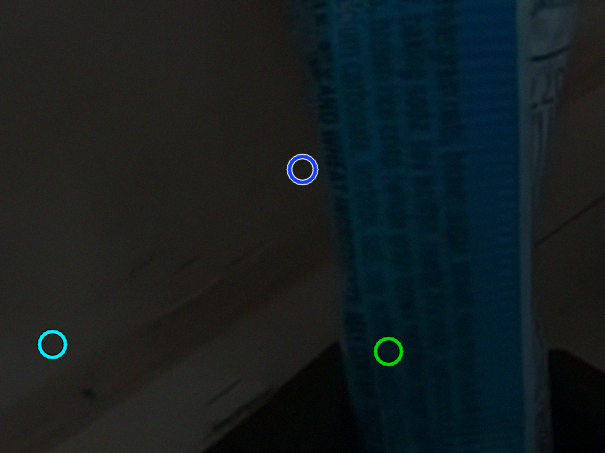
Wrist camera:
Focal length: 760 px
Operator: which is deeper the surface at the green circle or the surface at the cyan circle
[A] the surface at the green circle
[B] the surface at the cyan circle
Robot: [B]
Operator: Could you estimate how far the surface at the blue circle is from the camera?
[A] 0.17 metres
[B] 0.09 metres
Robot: [B]
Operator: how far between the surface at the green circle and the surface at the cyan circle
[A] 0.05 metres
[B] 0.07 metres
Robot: [A]
